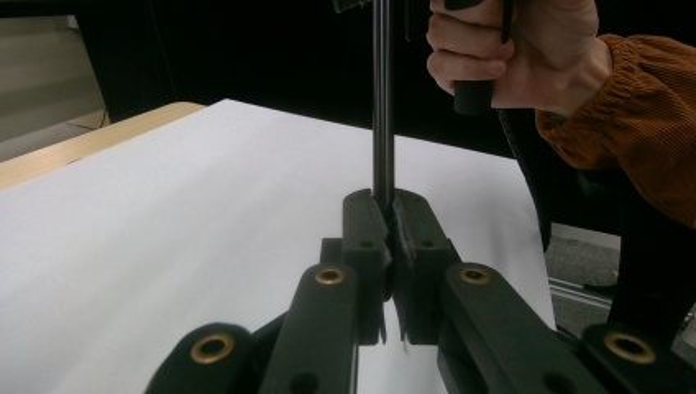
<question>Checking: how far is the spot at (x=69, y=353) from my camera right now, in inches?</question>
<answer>~8.2 in</answer>
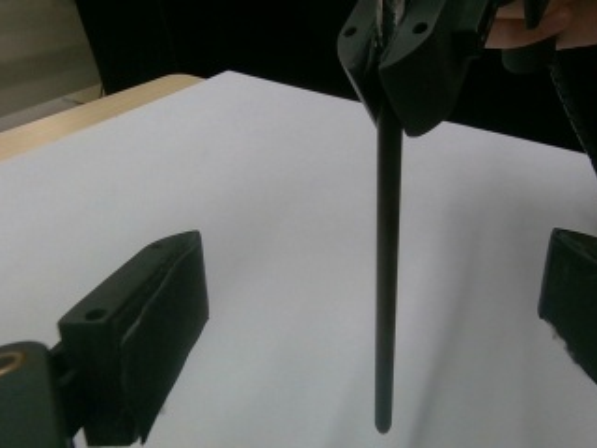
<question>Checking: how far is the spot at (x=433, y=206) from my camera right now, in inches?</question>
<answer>~13.5 in</answer>
